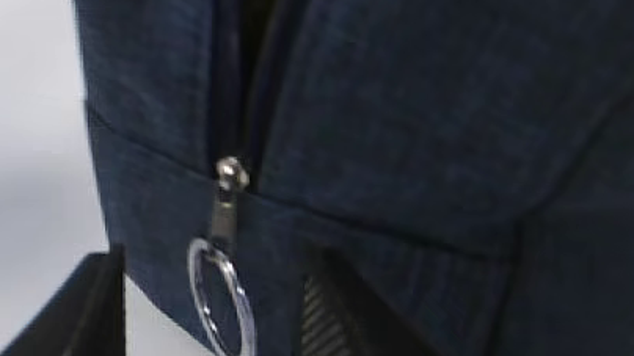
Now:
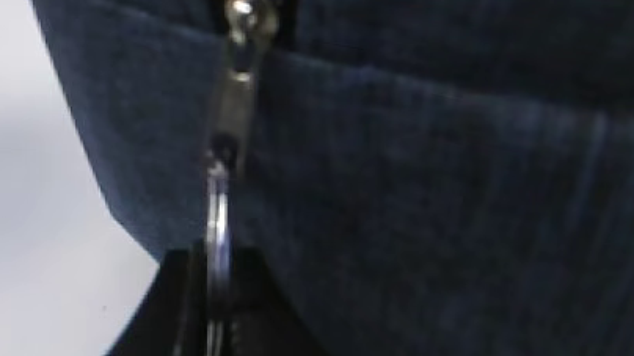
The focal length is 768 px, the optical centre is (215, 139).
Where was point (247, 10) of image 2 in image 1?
[230, 172]
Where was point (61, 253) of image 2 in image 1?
hidden
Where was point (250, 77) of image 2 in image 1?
[230, 205]
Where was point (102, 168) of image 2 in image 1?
[118, 231]
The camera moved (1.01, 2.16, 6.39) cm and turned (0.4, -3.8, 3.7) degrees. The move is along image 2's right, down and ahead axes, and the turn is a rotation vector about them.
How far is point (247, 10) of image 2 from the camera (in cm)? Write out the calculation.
Same point in image 1: (230, 172)
Lens distortion: small
With the camera's turn undone = (230, 172) rotated by (-0.4, 3.8, -3.7) degrees = (283, 175)
Shift in y = 175 − 10 = 165 px
Pixels from centre = 175 − 139 = 36 px
Depth = (focal length × move down − pixels from centre × move ahead) / shift = (768 × 2.16 − 36 × 6.39) / 165 = (1658.88 − 230.04) / 165 = 1428.84 / 165 = 8.7 cm
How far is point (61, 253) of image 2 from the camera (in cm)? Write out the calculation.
Same point in image 1: hidden, so can't triangulate
Depth ≈ 18.6 cm
